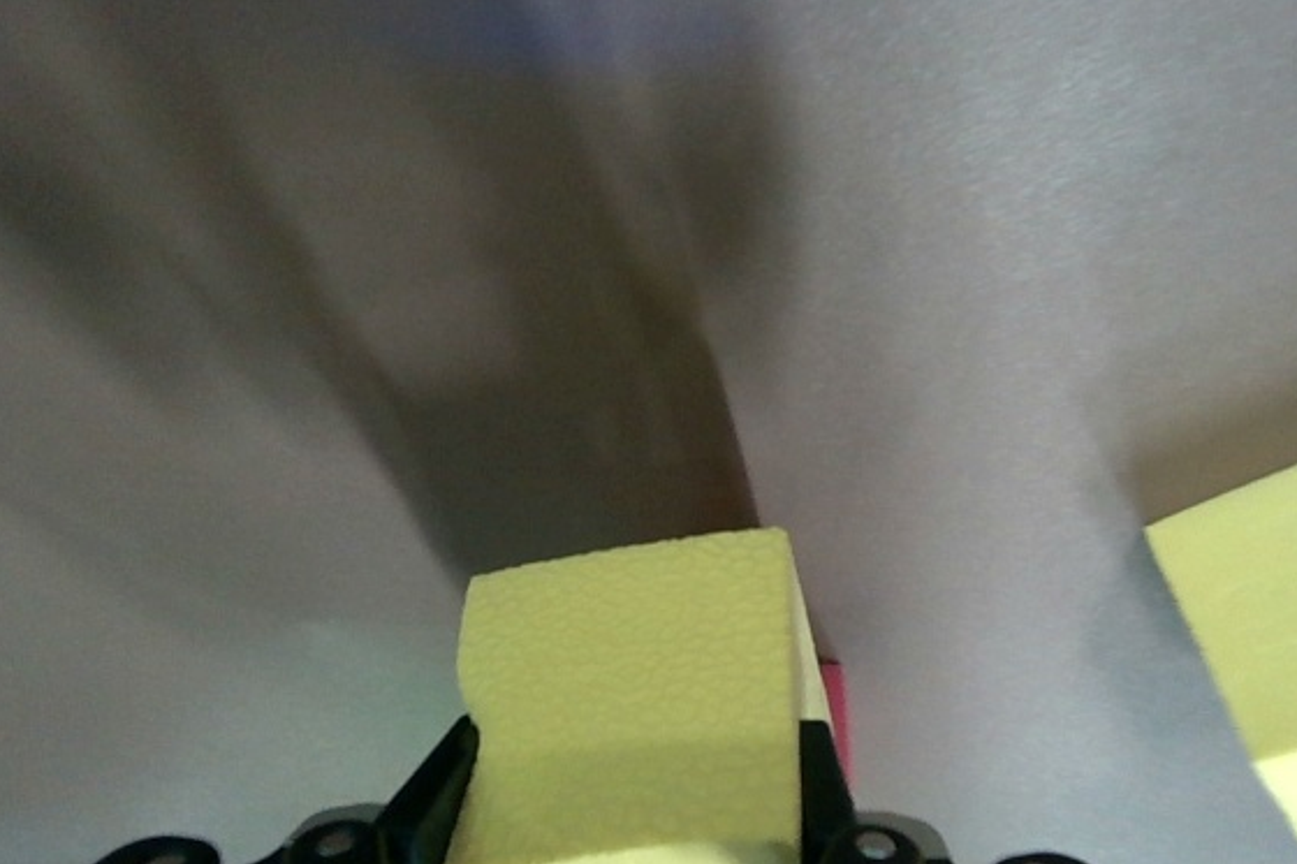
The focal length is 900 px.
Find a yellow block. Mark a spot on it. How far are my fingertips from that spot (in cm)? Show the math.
Where the fingertips would meet: at (640, 792), depth ≈ 16.4 cm
Yellow block: at (626, 723), depth ≈ 13.1 cm
Ahead = object depth − fingertip depth = 13.1 − 16.4 = -3.3 cm
Right of the fingertips ≈ 0.0 cm
Down from the fingertips ≈ -2.3 cm
Distance = √(ahead² + right² + down²) = √((-3.3)² + 0.0² + (-2.3)²) = 4.0 cm
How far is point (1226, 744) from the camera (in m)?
0.24
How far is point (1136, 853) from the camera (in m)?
0.28
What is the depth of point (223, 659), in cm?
24.0
